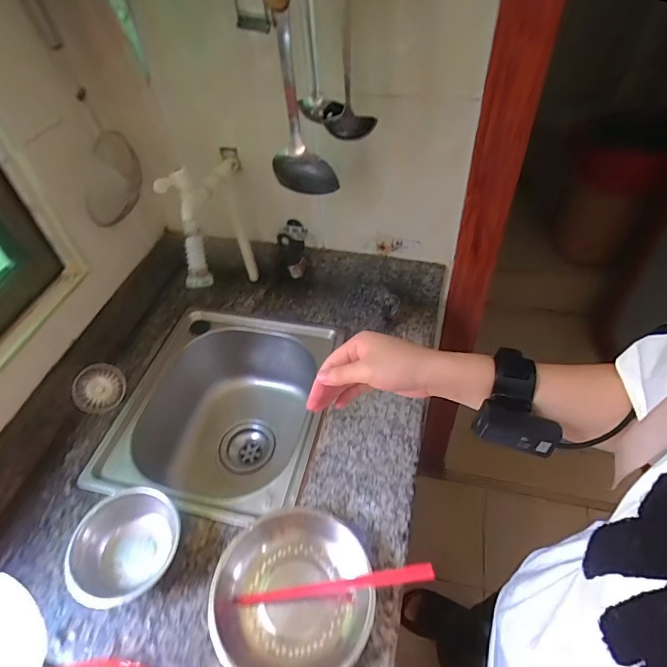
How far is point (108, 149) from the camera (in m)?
0.66
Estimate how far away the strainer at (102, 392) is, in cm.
74.2
